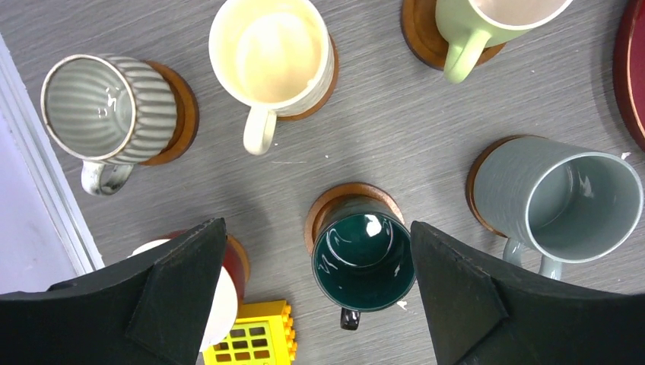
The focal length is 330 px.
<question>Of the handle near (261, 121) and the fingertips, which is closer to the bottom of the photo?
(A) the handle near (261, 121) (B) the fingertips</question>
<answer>B</answer>
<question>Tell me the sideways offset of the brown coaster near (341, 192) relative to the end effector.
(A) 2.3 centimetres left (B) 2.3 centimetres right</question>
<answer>B</answer>
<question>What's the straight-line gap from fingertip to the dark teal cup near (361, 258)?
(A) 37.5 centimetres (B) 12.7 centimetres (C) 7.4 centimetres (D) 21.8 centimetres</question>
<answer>D</answer>
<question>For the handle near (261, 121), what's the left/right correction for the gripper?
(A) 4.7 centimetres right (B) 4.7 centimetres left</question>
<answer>B</answer>
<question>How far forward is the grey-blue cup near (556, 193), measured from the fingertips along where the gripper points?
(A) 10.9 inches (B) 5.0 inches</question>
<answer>B</answer>
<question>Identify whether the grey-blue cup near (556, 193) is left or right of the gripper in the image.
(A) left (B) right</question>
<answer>B</answer>
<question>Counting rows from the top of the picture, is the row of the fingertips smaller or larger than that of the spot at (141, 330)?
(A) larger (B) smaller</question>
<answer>B</answer>
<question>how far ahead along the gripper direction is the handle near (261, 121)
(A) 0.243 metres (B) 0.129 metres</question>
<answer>B</answer>
